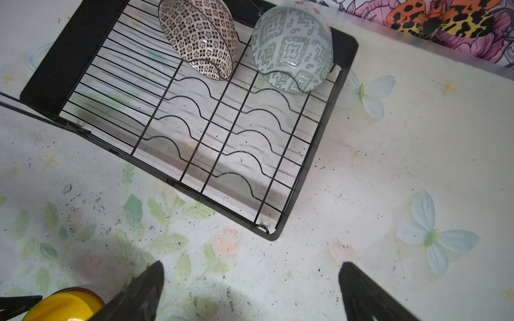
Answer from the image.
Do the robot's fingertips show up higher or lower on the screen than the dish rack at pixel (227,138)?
Lower

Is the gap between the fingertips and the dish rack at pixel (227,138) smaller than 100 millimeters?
No

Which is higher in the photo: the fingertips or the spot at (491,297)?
The fingertips

